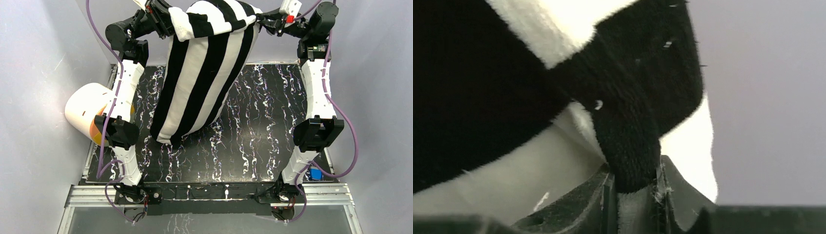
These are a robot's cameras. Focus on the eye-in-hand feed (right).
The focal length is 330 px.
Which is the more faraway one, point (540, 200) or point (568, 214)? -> Point (540, 200)
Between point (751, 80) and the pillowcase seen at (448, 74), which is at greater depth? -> Point (751, 80)
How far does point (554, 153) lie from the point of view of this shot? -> 16.4 cm
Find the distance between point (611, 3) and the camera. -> 13.4 cm
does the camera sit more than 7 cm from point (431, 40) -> Yes
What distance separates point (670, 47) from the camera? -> 15.1 cm
